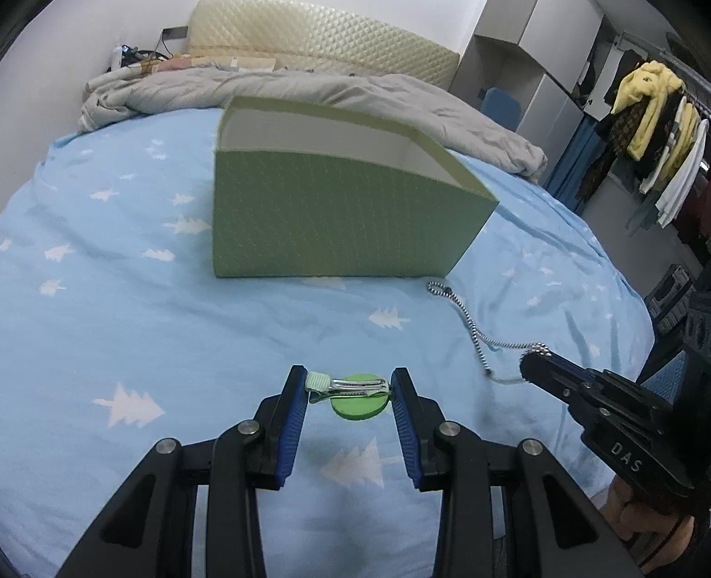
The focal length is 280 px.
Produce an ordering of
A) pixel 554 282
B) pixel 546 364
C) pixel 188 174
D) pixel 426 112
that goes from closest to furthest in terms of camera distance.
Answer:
1. pixel 546 364
2. pixel 188 174
3. pixel 554 282
4. pixel 426 112

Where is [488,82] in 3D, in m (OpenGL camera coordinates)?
(1.049, 1.631, -1.598)

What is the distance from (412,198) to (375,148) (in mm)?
176

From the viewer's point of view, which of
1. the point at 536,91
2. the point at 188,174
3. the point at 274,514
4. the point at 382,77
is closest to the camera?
the point at 274,514

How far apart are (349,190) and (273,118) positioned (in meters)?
0.175

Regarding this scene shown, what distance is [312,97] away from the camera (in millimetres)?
609

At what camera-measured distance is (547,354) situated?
0.153 metres

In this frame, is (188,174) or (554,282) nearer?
(188,174)

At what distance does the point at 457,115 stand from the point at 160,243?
1168 mm

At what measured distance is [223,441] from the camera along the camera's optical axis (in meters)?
0.067

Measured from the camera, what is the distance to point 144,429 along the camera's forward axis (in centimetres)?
11.5

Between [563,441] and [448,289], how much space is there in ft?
0.674

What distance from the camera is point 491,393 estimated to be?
207 mm

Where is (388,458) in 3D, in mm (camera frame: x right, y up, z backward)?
(21, -103, -151)

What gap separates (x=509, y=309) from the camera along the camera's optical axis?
29.9 centimetres

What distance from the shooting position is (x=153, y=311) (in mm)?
170

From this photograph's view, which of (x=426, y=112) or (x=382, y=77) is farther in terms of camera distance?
(x=382, y=77)

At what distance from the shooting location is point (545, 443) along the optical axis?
0.184 m

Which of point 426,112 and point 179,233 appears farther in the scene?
point 426,112

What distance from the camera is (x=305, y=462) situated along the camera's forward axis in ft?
0.453

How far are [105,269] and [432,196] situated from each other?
0.941 ft

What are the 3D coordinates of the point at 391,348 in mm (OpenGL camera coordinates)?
(28, -45, -212)

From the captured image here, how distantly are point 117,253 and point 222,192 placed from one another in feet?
0.465
